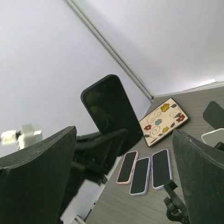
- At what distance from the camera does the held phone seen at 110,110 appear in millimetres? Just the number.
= 325
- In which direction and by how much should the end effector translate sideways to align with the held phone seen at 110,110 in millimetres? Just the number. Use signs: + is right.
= -28
